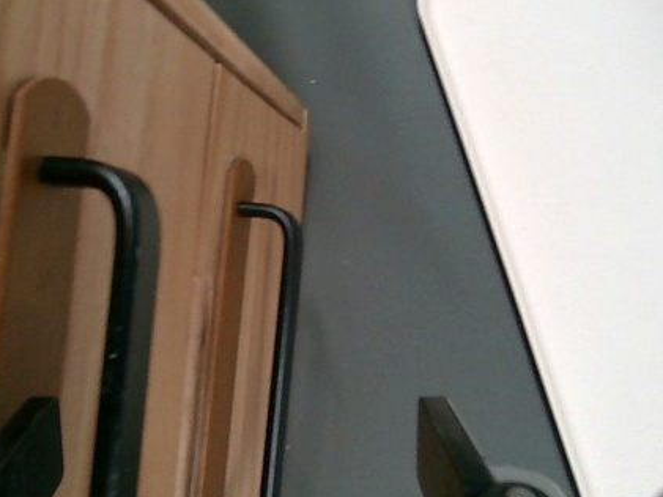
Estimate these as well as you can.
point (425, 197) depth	40.7 centimetres.
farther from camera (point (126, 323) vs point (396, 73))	Point (396, 73).
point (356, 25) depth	41.8 centimetres.
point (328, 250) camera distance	42.0 centimetres.
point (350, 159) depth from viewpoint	41.8 centimetres.
